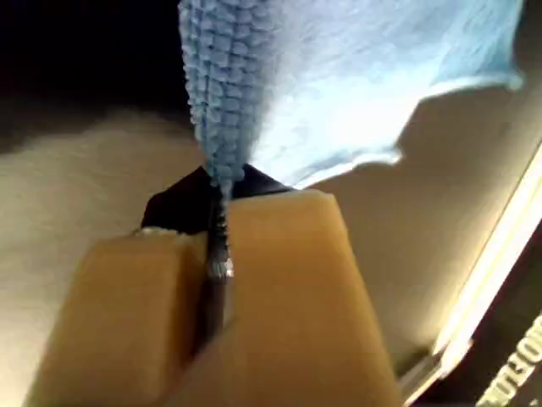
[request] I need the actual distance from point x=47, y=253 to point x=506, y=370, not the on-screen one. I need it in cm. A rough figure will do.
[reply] The distance is about 53 cm.
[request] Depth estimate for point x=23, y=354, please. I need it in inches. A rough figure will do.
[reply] Roughly 8 in from the viewpoint.
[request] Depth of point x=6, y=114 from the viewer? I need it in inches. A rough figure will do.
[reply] About 5 in.
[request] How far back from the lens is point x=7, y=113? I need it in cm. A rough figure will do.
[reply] I'd say 14 cm.
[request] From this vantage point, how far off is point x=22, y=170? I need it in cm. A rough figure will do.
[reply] I'd say 15 cm.
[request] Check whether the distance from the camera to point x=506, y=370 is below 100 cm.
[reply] Yes
